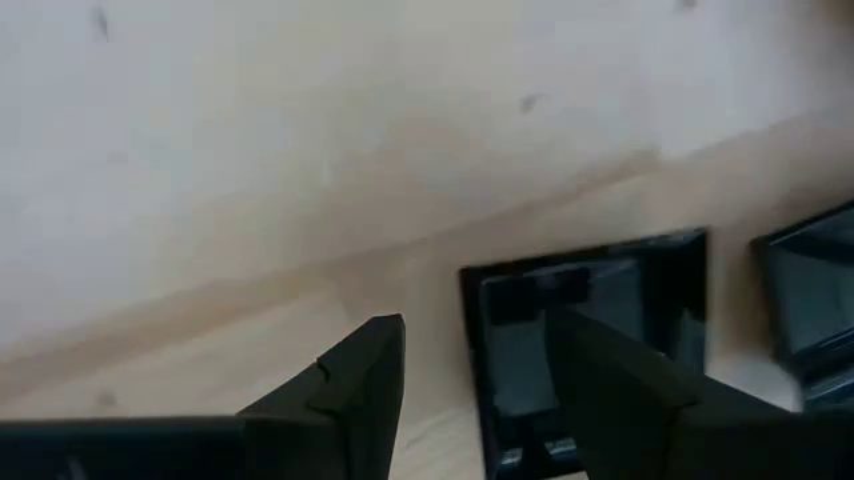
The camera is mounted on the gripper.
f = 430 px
side offset from the gripper to the square plate near (518, 360) (centimetres; count right as positive): 1.4
tool-frame up/down offset to the square plate near (518, 360) (centimetres; positive means down): 1.6
fingers to the square plate near (518, 360) forward along the tool axis (centimetres): 0.6
